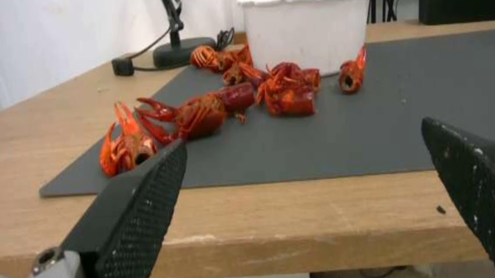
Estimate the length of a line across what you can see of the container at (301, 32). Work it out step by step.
Real size ≈ 17.8 cm
Edges: (247, 39), (365, 26)
Size in the image = √((365 − 247)² + (39 − 26)²) = 119 px
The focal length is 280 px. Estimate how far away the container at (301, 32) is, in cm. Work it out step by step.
Depth = focal length × real size ÷ size in the image = 280 × 17.8 ÷ 119 = 41.9 cm
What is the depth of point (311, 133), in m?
0.276
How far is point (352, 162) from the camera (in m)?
0.226
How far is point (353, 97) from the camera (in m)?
0.338
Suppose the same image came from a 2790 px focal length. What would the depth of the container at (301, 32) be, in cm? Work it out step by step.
Depth = focal length × real size ÷ size in the image = 2790 × 17.8 ÷ 119 = 417.3 cm
